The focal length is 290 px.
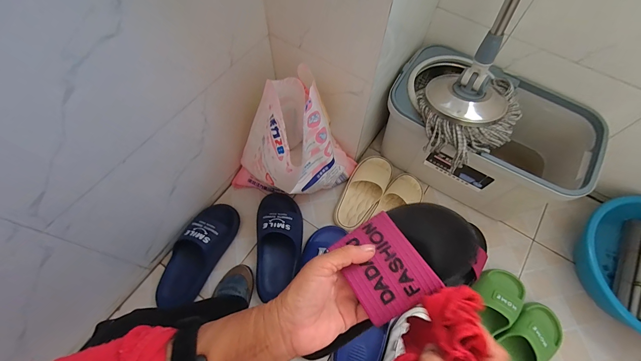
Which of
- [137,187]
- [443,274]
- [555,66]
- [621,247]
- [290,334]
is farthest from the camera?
[621,247]

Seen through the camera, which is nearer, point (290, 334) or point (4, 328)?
point (290, 334)

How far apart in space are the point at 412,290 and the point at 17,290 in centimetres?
61.9

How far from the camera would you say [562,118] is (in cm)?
68.1

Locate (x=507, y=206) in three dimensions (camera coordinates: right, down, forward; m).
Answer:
(0.516, 0.072, 0.807)

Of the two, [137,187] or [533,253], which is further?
[533,253]

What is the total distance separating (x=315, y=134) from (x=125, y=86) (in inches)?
13.19

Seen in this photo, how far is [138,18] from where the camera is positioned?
408 mm

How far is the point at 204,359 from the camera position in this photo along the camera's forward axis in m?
0.243

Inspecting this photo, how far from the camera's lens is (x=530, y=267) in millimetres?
759

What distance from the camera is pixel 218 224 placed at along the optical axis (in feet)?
2.447

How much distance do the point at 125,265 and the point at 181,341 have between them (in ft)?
1.677

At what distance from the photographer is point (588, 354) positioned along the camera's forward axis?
2.190 feet

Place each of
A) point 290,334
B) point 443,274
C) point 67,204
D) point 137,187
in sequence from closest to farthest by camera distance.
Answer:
point 290,334 < point 443,274 < point 67,204 < point 137,187

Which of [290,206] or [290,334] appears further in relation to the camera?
[290,206]

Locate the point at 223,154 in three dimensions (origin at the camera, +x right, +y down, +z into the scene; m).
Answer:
(-0.240, -0.065, 0.728)

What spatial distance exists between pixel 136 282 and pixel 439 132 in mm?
782

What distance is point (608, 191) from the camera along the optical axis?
2.668 ft

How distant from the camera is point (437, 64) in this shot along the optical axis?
71.1cm

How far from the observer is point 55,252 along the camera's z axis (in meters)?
0.489

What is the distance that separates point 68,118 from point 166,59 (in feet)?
0.544

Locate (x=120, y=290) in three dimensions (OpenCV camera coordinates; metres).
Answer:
(-0.462, 0.255, 0.677)

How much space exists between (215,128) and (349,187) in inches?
14.83
